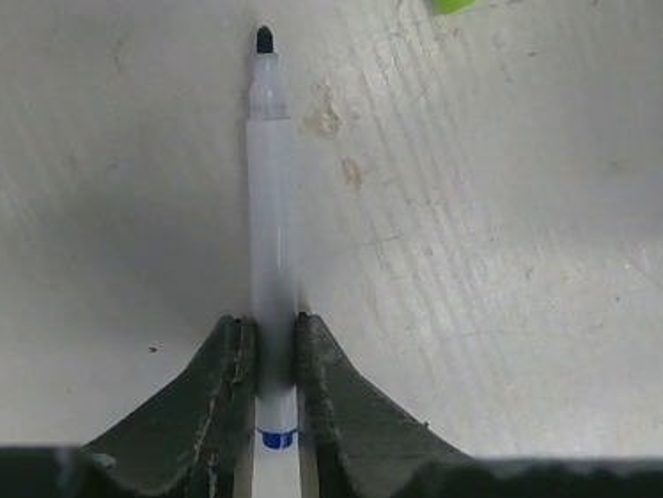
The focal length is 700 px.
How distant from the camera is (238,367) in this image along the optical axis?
0.367 feet

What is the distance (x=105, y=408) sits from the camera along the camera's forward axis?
0.153m

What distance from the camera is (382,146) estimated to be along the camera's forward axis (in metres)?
0.143

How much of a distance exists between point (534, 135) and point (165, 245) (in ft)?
0.261

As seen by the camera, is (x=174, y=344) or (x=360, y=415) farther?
(x=174, y=344)

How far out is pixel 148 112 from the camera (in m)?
0.137

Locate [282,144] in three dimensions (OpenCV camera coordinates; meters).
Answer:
(-0.010, -0.021, 0.140)

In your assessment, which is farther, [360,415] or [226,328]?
[226,328]

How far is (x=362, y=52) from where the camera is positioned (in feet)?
0.452

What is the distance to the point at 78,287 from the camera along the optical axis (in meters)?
0.145

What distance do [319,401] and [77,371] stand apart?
0.077m

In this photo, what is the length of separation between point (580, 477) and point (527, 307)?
0.126 metres

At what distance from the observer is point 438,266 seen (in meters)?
0.152

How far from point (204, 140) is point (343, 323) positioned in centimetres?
4.9

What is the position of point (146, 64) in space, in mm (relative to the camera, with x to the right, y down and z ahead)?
(-36, -36, 134)

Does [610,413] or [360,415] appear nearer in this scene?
[360,415]

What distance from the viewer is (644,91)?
145 millimetres

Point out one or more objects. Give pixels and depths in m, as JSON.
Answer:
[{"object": "black-tipped pen", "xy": [272, 197], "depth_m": 0.142}]
